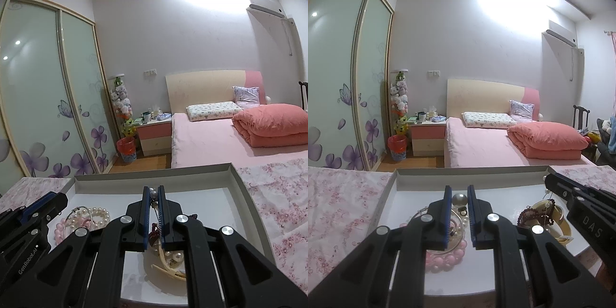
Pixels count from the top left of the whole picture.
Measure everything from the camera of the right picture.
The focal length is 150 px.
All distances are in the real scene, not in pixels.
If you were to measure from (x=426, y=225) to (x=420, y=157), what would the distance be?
6.245ft

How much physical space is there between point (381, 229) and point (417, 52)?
2241 mm

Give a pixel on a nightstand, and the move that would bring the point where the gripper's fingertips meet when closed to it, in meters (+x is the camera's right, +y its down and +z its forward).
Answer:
[428,137], offset (-0.426, -0.243, 1.692)

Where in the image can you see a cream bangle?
(563,226)

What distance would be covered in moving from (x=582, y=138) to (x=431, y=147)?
175.6 centimetres

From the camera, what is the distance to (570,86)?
205.5 cm

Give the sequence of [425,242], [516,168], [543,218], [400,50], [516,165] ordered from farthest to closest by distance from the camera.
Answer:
[400,50], [516,165], [516,168], [543,218], [425,242]

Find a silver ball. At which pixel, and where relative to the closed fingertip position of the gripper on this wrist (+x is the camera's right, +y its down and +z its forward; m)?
[459, 199], offset (0.000, 0.003, -0.013)

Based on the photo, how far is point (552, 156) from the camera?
41.71 inches

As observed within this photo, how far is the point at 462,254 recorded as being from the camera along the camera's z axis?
140mm

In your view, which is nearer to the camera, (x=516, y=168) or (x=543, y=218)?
(x=543, y=218)

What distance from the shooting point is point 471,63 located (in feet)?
5.904

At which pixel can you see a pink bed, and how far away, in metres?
[484, 145], 1.266 metres

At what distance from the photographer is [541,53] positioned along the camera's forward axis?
5.813ft

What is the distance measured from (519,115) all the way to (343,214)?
219.1cm

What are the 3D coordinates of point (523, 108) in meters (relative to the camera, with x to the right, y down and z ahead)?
(0.929, -0.675, 1.971)

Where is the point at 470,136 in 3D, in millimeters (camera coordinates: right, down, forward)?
(78, -174, 1431)

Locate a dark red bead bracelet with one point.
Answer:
(527,213)

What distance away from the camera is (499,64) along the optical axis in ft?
6.035

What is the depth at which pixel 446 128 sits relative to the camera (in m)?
1.767

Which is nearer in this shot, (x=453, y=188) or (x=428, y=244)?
(x=428, y=244)

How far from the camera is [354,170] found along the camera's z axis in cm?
28.2

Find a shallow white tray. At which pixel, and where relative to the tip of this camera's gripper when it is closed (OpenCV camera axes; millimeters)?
(472, 171), offset (21, -3, 140)
